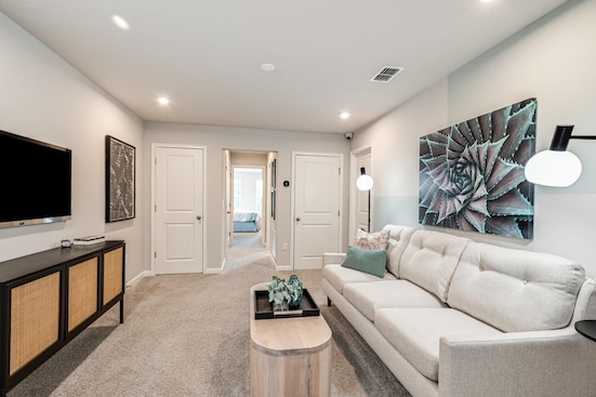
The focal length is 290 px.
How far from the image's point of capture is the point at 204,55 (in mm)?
2424

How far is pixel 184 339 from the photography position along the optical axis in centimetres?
257

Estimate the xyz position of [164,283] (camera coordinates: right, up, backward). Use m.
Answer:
(-1.91, -1.22, -4.15)

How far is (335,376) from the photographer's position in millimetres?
2047

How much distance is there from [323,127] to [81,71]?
10.6 ft

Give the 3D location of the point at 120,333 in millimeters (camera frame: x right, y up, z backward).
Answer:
(-1630, -1241, -2654)

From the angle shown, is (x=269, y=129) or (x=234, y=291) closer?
(x=234, y=291)

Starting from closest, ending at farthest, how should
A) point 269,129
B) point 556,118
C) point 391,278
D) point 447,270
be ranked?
1. point 556,118
2. point 447,270
3. point 391,278
4. point 269,129

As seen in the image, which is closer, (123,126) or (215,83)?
(215,83)

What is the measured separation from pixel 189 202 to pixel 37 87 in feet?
8.79

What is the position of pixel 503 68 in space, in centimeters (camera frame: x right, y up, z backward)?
(154, 98, -219)

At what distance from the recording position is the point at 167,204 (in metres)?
4.62

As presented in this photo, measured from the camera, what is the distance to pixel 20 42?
2.03 metres

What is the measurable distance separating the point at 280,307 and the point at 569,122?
212 centimetres

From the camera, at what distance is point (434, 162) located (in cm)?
292

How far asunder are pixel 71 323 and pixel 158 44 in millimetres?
2145

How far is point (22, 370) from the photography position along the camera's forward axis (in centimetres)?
158

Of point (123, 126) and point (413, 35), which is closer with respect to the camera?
point (413, 35)

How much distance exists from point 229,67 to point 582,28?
8.09 feet

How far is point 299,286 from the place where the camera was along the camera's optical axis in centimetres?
209

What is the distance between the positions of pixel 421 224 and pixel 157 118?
3.96 m

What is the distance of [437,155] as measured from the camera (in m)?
2.87

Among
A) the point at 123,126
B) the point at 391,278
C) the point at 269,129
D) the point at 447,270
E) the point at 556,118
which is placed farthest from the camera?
the point at 269,129
